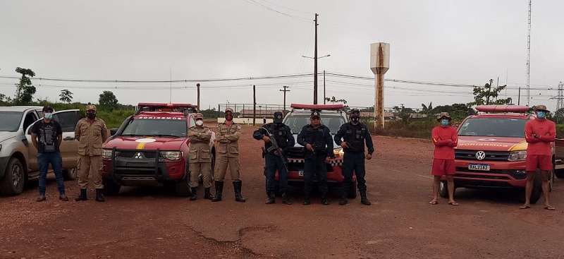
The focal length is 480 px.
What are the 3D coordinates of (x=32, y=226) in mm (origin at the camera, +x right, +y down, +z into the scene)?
(-3564, 1388, 6898)

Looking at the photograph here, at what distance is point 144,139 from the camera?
945cm

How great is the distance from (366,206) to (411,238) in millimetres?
2338

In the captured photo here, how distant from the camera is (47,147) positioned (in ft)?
28.7

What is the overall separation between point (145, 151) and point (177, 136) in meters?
1.11

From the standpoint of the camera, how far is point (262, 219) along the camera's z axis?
7664 mm

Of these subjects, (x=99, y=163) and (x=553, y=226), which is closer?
(x=553, y=226)

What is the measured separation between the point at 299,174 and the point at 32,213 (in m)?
4.61

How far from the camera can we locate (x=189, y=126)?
33.7 ft

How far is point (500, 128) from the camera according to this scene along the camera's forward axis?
10359 mm

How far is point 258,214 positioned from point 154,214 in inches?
66.5

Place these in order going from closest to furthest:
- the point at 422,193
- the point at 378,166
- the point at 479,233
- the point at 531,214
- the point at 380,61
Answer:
the point at 479,233 < the point at 531,214 < the point at 422,193 < the point at 378,166 < the point at 380,61

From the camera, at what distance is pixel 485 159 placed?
9.16m

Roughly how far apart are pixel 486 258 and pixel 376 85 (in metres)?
32.1

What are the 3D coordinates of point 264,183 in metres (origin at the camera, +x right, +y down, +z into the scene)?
(-0.41, 1.30, 11.59)

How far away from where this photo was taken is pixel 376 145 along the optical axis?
2491 centimetres

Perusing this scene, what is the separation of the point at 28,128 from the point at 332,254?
731cm

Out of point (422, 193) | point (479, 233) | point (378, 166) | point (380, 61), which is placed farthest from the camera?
point (380, 61)

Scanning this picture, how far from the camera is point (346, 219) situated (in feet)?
25.5

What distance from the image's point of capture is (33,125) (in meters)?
8.90

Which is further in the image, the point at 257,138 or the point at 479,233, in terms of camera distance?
the point at 257,138

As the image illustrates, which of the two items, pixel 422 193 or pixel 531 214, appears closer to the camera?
pixel 531 214

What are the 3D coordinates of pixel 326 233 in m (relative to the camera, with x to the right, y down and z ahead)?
(0.63, 1.46, 6.79)
